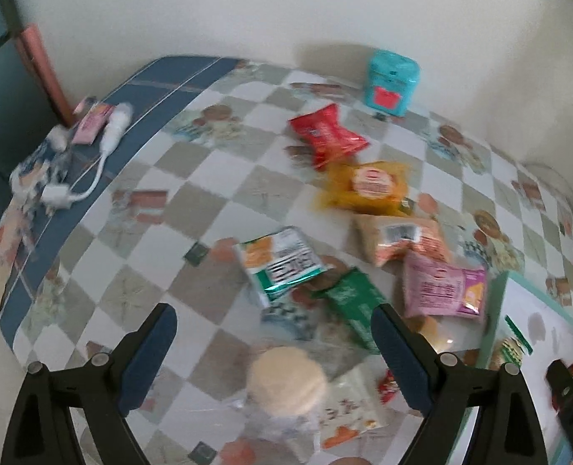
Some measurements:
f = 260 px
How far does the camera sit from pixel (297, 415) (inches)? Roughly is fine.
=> about 6 inches
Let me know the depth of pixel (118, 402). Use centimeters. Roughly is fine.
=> about 5 centimeters
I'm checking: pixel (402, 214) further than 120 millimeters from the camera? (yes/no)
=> yes
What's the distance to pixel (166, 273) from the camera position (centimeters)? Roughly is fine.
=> about 24 centimeters
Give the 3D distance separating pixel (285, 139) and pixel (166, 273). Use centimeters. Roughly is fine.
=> about 23 centimeters
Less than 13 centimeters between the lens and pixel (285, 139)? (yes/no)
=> no
